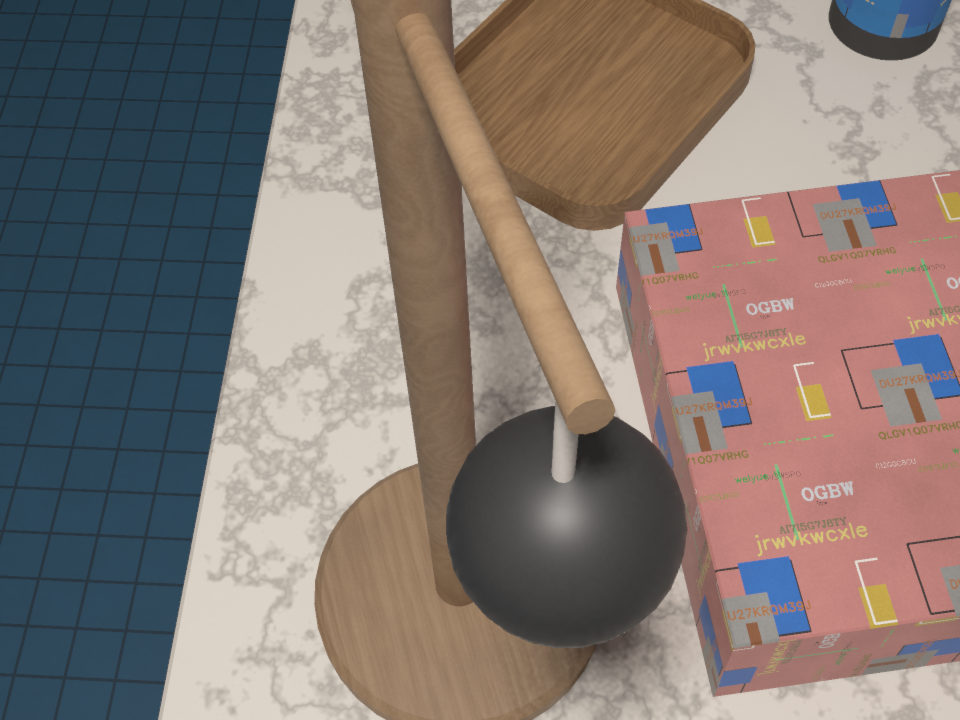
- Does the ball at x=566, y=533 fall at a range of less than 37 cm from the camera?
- yes
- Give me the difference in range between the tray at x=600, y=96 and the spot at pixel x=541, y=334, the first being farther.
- 43.7 cm
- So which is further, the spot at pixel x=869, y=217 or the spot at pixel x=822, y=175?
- the spot at pixel x=822, y=175
